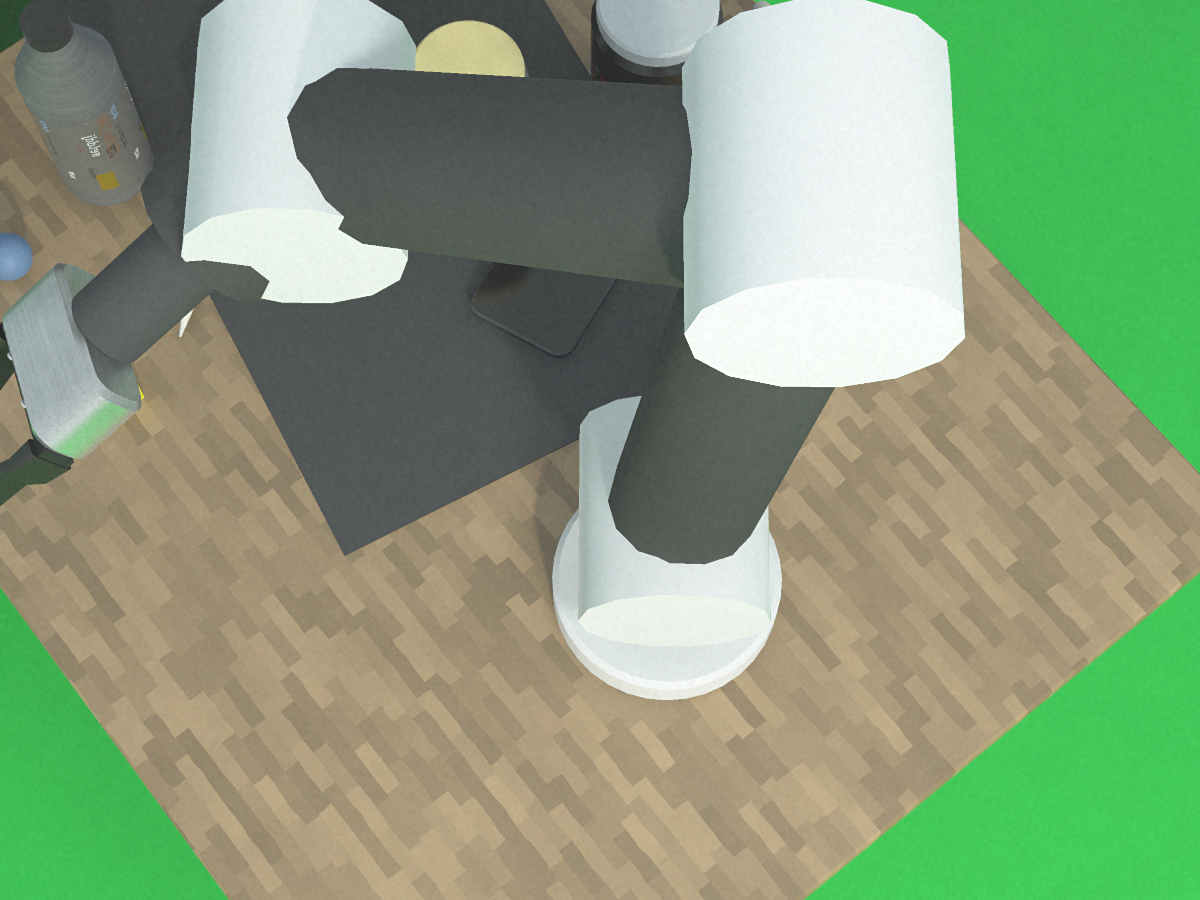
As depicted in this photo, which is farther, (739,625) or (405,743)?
(405,743)

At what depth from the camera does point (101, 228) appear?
147.8cm

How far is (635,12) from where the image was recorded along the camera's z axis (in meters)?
1.409

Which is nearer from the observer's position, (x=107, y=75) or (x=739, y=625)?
(x=739, y=625)

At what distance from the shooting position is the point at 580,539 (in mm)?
1252

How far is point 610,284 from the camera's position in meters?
1.456

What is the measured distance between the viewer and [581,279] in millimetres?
1456

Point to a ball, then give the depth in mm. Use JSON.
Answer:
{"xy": [14, 256], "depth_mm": 1439}

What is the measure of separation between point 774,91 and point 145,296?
0.398 m

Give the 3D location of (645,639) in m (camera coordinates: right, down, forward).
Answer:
(0.027, 0.111, 1.278)

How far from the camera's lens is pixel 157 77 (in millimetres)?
1516

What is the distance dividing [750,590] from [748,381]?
0.284 m

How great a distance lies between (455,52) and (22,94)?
272mm

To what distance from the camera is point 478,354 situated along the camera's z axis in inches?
56.94

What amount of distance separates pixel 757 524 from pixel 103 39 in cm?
52.0

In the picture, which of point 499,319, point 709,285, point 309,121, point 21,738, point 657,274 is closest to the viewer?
point 709,285

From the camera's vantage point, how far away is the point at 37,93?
135.3 centimetres

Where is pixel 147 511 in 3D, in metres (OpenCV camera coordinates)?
(-0.292, 0.040, 1.409)
